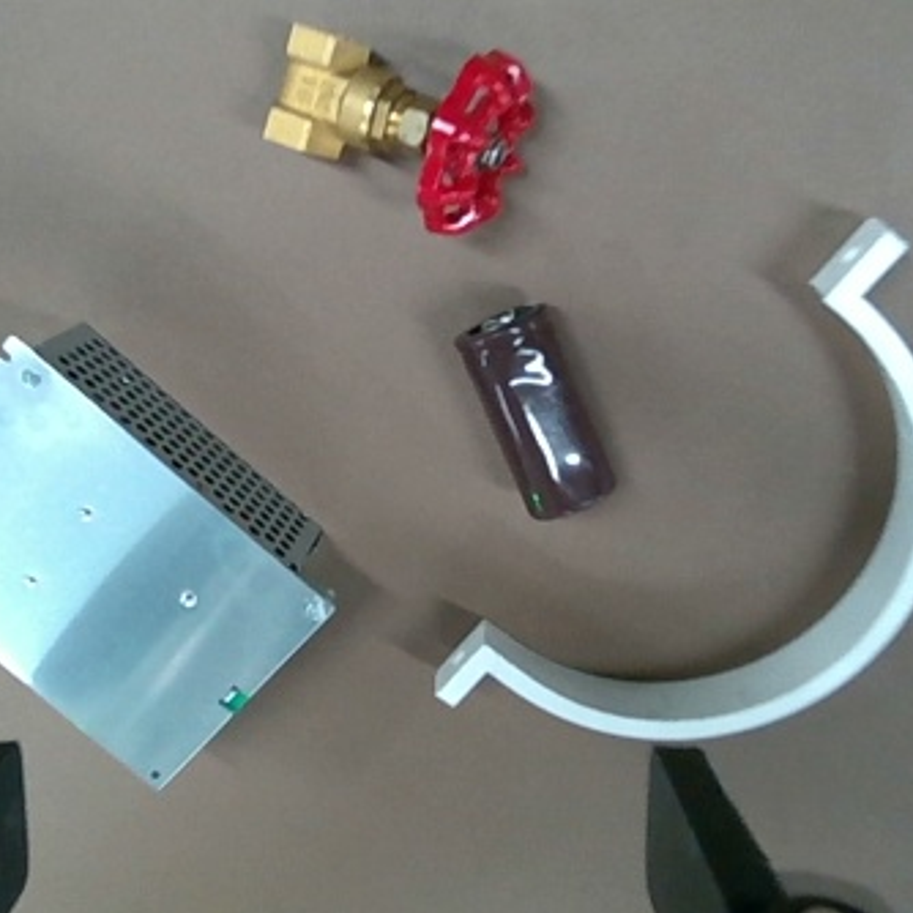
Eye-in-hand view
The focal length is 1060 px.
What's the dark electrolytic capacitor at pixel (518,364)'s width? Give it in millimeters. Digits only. 28
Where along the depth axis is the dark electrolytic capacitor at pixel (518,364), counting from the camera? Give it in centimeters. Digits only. 31.2
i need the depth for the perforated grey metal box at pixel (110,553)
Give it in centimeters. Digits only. 33.5
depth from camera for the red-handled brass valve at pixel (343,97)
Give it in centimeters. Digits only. 29.8
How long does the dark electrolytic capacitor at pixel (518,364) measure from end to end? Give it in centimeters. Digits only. 6.4
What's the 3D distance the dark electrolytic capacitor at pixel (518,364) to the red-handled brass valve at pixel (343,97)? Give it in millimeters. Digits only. 91
